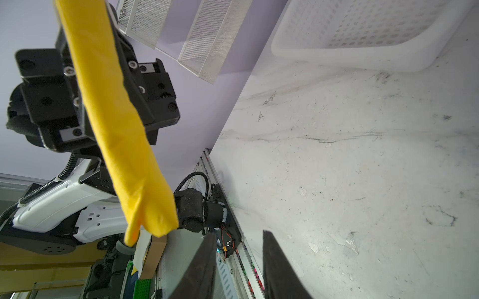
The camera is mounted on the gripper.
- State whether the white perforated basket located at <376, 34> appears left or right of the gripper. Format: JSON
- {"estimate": "right"}
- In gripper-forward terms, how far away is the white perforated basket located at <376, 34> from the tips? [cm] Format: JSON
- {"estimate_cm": 27.1}
